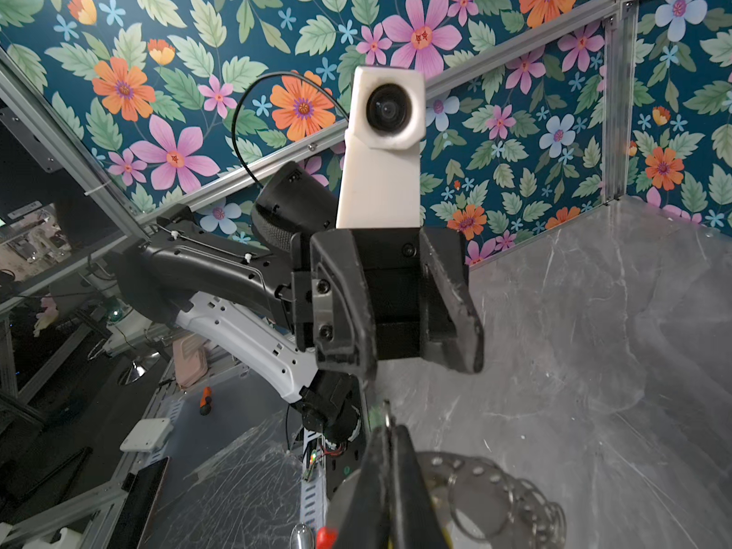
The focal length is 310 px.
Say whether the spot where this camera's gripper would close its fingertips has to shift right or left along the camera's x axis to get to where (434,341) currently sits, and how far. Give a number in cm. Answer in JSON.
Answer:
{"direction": "right", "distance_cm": 2.9}

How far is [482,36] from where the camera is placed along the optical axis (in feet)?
1.85

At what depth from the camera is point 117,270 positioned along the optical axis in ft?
1.19

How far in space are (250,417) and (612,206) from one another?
3.059ft

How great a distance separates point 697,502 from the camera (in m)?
0.31

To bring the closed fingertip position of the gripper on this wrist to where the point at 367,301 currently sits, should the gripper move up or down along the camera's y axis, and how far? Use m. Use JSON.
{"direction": "up", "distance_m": 0.038}

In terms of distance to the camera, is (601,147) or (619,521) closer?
(619,521)

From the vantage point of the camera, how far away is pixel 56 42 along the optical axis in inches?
19.94

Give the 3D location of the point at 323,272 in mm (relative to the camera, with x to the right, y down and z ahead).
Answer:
(-20, -1, 151)

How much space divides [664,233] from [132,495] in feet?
3.79

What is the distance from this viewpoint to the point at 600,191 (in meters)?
0.76

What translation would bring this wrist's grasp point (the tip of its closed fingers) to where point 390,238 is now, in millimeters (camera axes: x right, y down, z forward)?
(8, -66, 73)

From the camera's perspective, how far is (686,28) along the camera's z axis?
18.32 inches

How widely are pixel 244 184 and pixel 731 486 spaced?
2.622 feet

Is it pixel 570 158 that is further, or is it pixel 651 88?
pixel 570 158

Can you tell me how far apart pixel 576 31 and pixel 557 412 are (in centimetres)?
67.7

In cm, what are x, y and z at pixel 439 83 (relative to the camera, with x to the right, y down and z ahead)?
(14.2, -34.1, 56.7)

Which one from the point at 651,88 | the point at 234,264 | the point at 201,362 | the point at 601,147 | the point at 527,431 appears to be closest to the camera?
the point at 234,264

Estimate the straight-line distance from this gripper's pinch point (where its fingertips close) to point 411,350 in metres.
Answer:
0.08

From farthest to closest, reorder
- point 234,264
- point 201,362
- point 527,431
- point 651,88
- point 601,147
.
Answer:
point 201,362
point 601,147
point 651,88
point 527,431
point 234,264

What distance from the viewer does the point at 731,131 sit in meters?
0.46

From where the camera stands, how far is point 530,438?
425 mm

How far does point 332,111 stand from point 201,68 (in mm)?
229

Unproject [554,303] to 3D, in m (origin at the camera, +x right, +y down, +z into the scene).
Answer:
(0.362, 0.052, 0.565)

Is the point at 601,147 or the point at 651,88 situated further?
the point at 601,147

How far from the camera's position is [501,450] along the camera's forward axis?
0.43 m

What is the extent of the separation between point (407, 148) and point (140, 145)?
626mm
